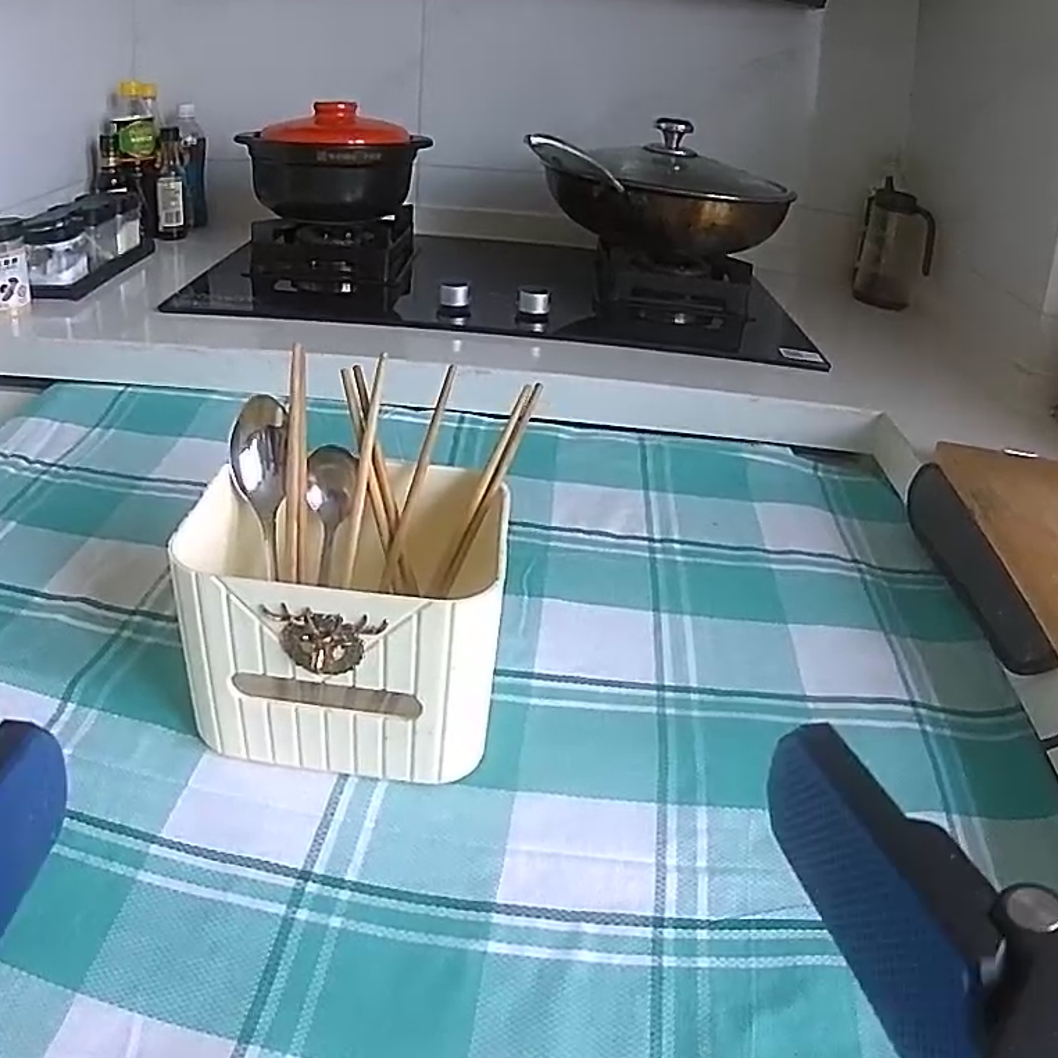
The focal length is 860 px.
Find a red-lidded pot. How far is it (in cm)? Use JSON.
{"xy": [340, 161], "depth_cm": 96.9}
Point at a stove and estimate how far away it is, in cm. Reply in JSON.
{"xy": [378, 274], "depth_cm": 101.9}
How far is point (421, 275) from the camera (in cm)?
107.7
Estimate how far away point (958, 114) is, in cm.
93.6
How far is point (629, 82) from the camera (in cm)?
117.6
